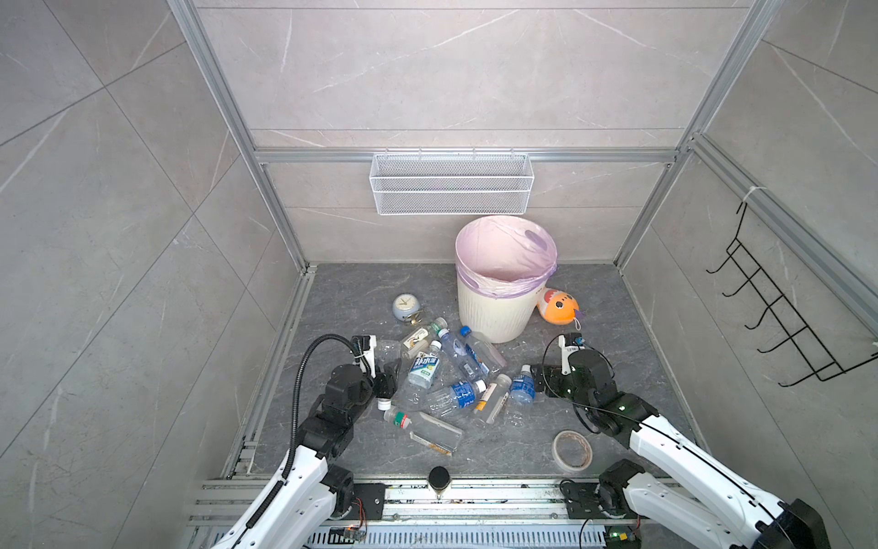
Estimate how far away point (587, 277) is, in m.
1.197
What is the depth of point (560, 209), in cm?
108.5
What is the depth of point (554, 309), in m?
0.993
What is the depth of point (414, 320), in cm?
106.2
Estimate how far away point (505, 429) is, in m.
0.856
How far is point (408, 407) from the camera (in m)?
0.886
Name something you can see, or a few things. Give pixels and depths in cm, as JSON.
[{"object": "clear bottle red green cap", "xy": [431, 432], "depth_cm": 85.2}, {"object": "white wire mesh basket", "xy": [399, 188], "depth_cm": 89.8}, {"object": "pink bin liner bag", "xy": [500, 257], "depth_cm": 103.4}, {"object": "beige tape roll", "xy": [571, 450], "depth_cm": 82.8}, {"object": "cream plastic waste bin", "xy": [499, 319], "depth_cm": 89.9}, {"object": "orange fish plush toy", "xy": [560, 308], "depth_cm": 98.6}]
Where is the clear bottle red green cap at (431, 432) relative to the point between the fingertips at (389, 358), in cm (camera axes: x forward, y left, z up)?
3.9, -10.1, -19.5
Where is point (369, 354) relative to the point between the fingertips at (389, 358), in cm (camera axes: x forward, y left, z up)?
-9.7, 2.8, 2.8
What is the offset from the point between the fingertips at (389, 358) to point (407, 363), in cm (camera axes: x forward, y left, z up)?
15.6, -2.5, -4.5
